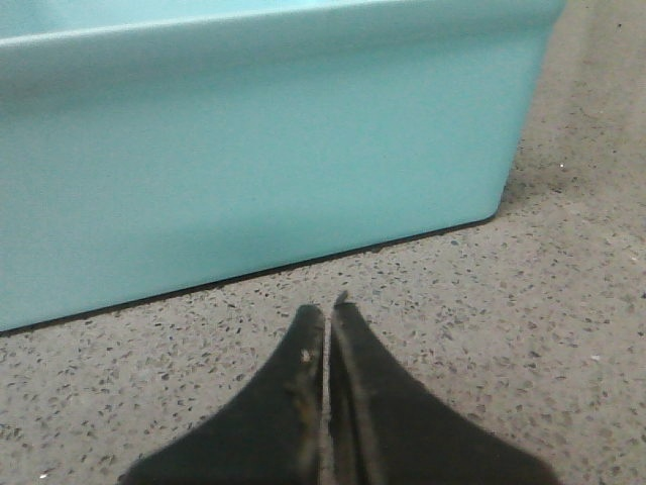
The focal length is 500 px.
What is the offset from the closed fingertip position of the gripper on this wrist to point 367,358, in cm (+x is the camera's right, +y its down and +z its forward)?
(0.8, -0.9, -2.9)

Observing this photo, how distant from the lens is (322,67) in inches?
6.14

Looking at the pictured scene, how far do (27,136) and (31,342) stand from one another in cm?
7.9

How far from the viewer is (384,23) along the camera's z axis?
154 millimetres

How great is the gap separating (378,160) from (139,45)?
8.8 cm

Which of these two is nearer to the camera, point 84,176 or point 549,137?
point 84,176

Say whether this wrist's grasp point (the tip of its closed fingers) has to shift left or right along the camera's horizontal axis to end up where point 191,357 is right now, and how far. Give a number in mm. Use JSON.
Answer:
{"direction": "left", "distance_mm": 45}

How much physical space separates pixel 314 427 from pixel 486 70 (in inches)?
5.84

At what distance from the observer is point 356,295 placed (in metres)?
0.19

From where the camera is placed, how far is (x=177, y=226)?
17.4 centimetres

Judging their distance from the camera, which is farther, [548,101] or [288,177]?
[548,101]

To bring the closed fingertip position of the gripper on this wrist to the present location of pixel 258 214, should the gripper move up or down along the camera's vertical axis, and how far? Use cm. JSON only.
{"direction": "up", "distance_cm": 3.6}

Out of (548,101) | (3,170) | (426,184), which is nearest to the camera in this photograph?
(3,170)

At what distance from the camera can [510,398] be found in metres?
0.16

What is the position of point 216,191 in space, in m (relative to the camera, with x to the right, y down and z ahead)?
(-0.037, -0.011, 0.170)

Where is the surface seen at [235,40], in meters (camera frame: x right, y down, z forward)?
(-0.025, -0.052, 0.144)

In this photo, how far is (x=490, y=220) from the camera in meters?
0.23

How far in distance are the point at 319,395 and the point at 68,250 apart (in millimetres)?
125

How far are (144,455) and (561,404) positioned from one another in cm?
12.5

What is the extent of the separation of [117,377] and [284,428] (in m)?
0.12

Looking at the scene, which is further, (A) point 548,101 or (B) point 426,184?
(A) point 548,101

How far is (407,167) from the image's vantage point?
0.19 metres

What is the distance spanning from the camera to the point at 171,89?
0.478 feet

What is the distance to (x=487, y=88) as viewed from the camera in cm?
18.0

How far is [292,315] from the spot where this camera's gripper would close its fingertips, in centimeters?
7.0

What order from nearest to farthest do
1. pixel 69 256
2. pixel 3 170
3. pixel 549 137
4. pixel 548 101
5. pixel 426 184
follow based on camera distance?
pixel 3 170, pixel 69 256, pixel 426 184, pixel 549 137, pixel 548 101

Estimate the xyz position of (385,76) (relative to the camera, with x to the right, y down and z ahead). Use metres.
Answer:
(0.020, -0.048, 0.164)
